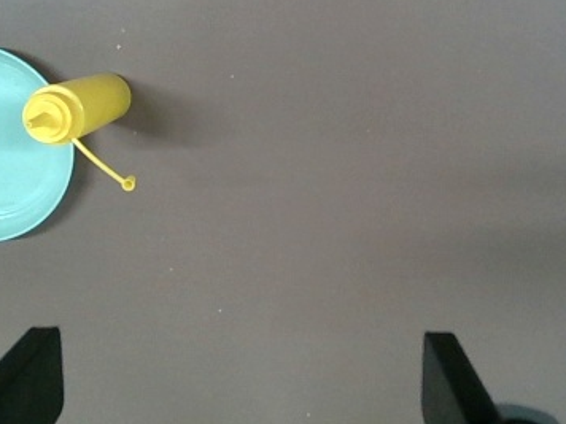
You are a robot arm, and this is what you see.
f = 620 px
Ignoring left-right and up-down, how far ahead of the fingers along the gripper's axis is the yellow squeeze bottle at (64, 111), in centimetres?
30.0 cm

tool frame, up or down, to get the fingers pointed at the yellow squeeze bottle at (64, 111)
up

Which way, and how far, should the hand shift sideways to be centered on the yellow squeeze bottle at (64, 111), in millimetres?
153 mm left

